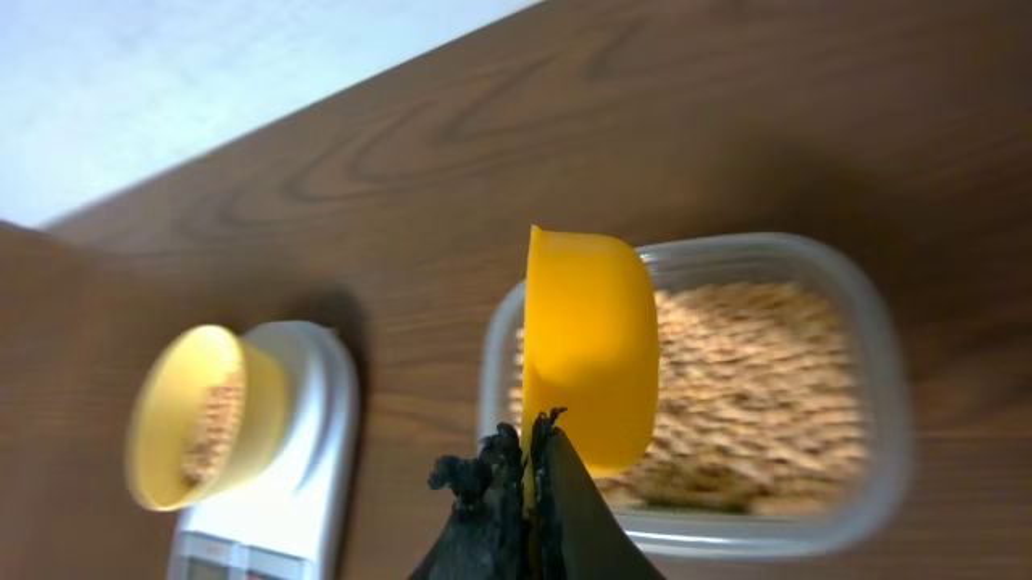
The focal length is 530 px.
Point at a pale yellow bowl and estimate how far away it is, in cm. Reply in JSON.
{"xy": [205, 355], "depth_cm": 38.3}
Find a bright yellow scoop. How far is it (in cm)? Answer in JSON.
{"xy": [589, 311], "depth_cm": 11.1}
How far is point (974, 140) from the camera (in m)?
0.245
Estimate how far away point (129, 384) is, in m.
0.559
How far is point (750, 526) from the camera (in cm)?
17.9
